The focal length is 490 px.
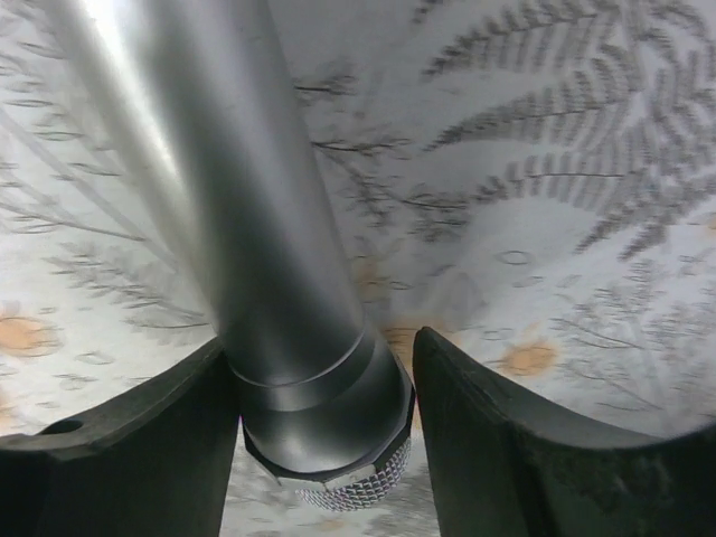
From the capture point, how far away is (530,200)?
14.1cm

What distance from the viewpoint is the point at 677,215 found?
0.157 meters

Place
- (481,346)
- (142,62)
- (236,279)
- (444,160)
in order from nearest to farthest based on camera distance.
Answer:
1. (142,62)
2. (236,279)
3. (444,160)
4. (481,346)

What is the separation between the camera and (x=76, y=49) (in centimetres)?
8.4

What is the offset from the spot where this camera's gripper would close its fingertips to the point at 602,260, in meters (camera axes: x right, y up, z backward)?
(0.089, 0.023, -0.014)

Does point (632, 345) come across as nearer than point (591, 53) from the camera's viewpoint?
No

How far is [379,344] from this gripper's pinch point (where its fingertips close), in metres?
0.023

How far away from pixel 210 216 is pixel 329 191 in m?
0.037

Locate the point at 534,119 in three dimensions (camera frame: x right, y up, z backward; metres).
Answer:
(0.044, 0.038, -0.125)

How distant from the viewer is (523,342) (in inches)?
7.12

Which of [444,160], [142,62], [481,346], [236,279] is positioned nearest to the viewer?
[142,62]

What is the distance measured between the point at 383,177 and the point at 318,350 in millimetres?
47

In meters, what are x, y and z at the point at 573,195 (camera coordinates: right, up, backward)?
(0.062, 0.021, -0.143)

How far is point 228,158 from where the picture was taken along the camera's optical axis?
0.300ft

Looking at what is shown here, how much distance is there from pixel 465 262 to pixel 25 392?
0.143 metres

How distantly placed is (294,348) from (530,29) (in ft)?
0.297

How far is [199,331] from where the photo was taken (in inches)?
5.70

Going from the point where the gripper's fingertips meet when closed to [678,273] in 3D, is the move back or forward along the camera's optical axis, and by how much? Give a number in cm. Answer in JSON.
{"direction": "forward", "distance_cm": 2.6}

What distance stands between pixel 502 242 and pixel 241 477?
0.465ft

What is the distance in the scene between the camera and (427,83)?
11.3cm

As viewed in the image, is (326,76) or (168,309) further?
(168,309)

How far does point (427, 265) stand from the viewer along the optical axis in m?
0.148

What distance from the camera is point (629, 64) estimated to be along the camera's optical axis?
12.2 centimetres

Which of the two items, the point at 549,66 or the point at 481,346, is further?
the point at 481,346

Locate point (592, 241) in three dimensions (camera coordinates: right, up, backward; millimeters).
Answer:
(74, 9, -156)

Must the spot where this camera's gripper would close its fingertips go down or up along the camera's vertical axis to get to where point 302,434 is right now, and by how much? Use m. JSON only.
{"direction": "down", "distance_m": 0.022}

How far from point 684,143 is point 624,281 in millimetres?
51
